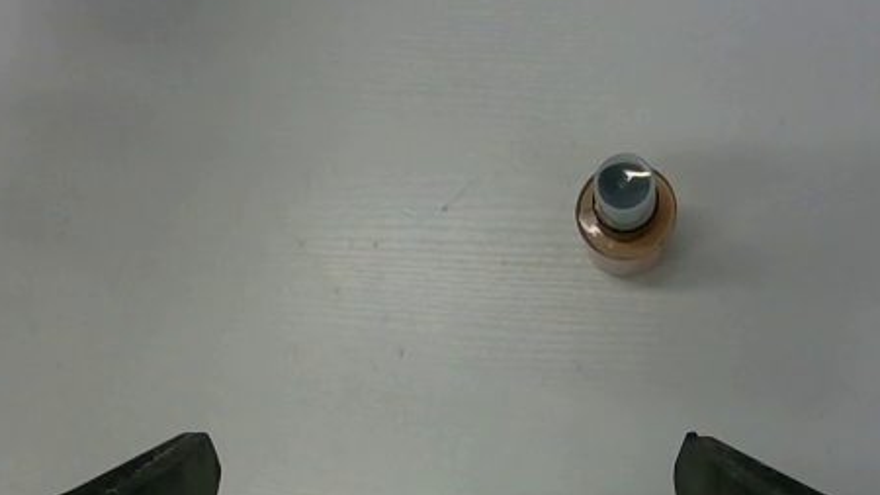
the dark cap at (624, 214) width across ... 1.9 centimetres
